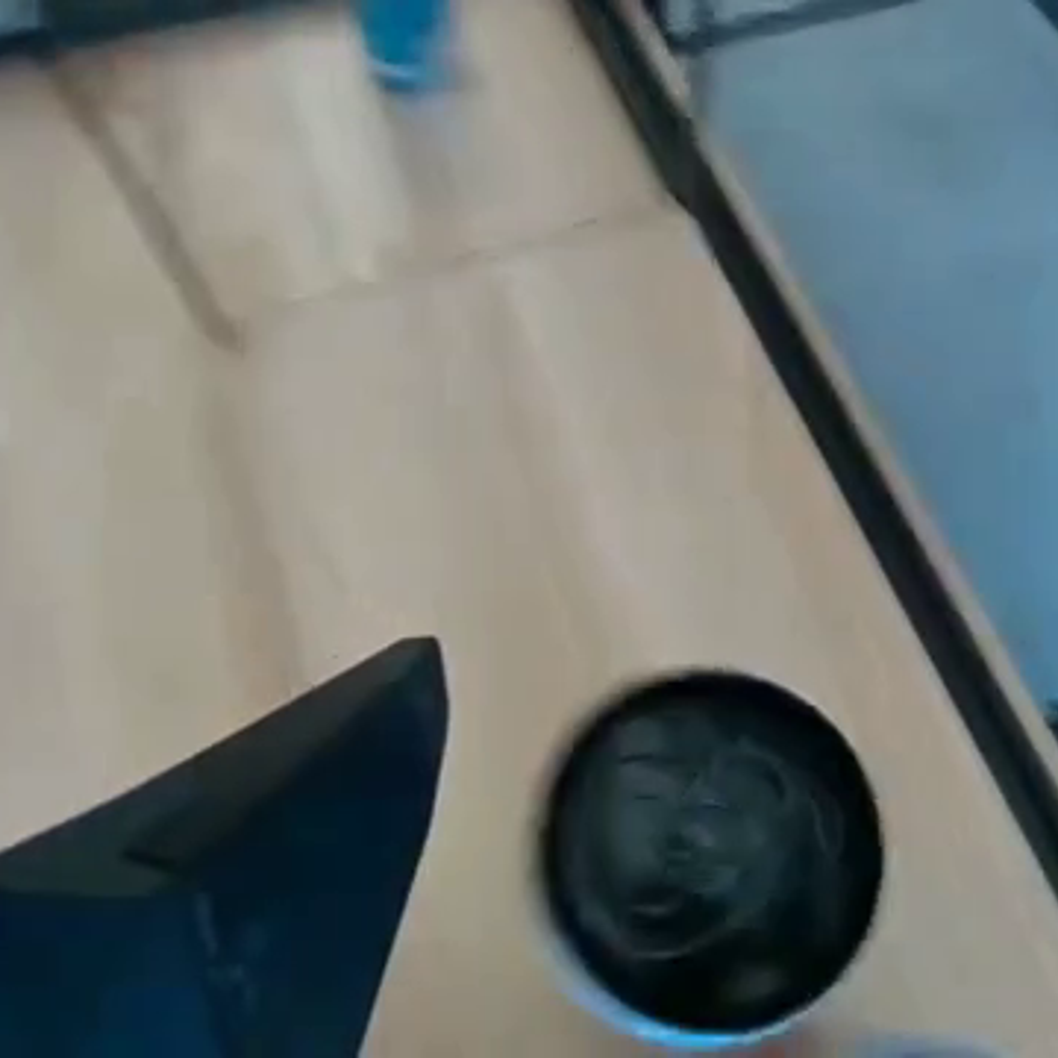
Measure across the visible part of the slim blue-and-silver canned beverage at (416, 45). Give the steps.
Physical size ≈ 4.2 cm
Endpoints: (365, 45), (448, 45)
Apparent size = 448 − 365 = 83 px
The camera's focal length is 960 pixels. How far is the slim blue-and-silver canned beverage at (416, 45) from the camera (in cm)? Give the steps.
Distance = focal length × physical size ÷ apparent size = 960 × 4.2 ÷ 83 = 48.6 cm
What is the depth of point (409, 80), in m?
0.526
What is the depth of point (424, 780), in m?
0.097
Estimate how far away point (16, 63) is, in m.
0.530
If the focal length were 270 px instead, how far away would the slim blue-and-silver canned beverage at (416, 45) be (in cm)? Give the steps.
Distance = focal length × physical size ÷ apparent size = 270 × 4.2 ÷ 83 = 13.7 cm
